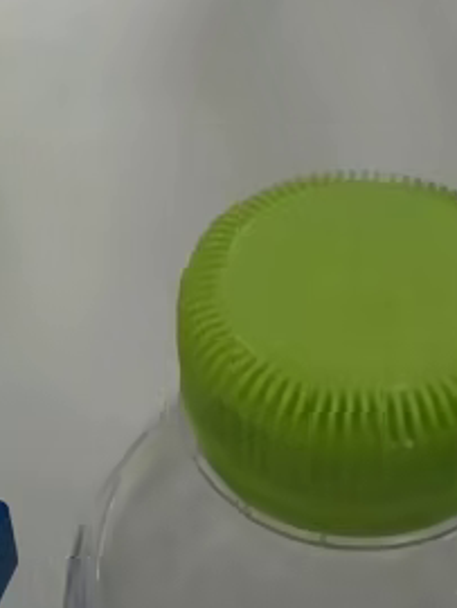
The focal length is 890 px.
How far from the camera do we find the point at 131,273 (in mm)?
373

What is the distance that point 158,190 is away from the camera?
0.410m

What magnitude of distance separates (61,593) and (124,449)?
0.052 m

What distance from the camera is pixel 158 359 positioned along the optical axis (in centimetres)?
34.0

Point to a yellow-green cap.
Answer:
(363, 347)

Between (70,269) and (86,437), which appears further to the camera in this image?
(70,269)

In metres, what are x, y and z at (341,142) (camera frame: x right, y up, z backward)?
(0.055, 0.079, -0.426)

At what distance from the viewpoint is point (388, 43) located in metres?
0.488

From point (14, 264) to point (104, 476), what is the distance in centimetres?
11.8

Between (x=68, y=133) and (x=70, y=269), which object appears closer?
(x=70, y=269)

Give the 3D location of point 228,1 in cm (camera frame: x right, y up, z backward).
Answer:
(0.0, 18.2, -53.0)

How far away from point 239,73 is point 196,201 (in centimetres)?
10.8

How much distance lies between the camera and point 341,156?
0.419 m

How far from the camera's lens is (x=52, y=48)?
0.501 metres

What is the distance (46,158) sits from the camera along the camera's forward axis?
0.432 meters

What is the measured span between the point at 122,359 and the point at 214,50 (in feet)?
0.731

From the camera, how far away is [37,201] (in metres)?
0.410
